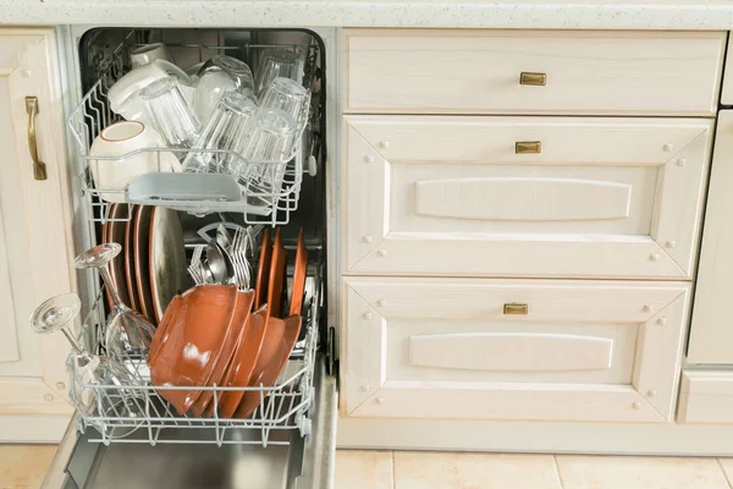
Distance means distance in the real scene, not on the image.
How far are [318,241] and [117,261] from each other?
1.60 feet

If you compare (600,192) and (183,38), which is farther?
(183,38)

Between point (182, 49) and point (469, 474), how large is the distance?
1036mm

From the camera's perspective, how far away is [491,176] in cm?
161

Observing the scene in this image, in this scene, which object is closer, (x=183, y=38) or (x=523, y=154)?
(x=523, y=154)

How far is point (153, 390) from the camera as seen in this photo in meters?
1.55

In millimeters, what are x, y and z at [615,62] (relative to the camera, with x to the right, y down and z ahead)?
(412, -301, 1532)

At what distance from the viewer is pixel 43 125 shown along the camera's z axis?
5.16 feet

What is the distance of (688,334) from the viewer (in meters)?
1.72

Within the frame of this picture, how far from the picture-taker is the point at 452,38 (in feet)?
4.98

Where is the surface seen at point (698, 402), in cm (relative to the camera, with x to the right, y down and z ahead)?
(63, 30, 176)

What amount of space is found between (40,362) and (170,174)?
56cm

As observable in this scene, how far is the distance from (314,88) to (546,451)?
868 millimetres

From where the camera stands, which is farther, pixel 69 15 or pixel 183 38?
pixel 183 38

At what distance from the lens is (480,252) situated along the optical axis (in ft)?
5.41

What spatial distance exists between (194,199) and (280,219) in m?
0.56

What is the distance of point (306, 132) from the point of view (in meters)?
1.71

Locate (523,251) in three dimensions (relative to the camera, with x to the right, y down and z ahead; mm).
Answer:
(280, 12, 1646)

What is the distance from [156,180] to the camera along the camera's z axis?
1.41 metres

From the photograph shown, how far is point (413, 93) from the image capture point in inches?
60.9

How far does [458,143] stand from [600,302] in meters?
0.40
